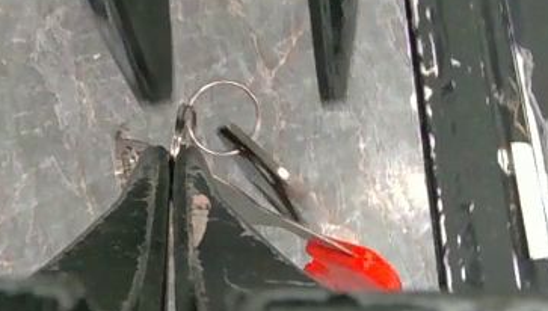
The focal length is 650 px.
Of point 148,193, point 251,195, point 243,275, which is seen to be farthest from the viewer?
point 251,195

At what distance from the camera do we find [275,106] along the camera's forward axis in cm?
45.1

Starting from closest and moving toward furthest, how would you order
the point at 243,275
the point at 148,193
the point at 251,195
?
1. the point at 243,275
2. the point at 148,193
3. the point at 251,195

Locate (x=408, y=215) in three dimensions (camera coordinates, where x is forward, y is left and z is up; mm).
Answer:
(425, -81, -35)

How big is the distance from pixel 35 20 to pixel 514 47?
1.133 feet

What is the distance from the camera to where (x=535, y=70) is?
1.455 ft

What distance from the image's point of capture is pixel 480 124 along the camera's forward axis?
0.438 metres

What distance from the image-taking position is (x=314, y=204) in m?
0.430

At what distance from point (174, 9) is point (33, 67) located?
11.5 cm

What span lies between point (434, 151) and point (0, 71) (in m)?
0.316

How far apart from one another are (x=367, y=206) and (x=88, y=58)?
0.225 m

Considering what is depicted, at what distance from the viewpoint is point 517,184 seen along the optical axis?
42.5cm

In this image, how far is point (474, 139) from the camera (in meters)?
0.435

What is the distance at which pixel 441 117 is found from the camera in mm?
441

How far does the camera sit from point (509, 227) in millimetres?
419

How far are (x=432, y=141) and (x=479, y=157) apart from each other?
0.096 feet

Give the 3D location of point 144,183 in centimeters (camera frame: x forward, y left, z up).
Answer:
(11.9, 2.4, -0.5)

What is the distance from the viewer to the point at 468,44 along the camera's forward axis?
1.485 feet

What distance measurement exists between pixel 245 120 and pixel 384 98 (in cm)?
9.3

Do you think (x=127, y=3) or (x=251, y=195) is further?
(x=251, y=195)

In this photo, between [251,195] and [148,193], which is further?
[251,195]

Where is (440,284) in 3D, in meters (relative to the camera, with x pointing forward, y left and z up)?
(0.413, -0.095, -0.074)
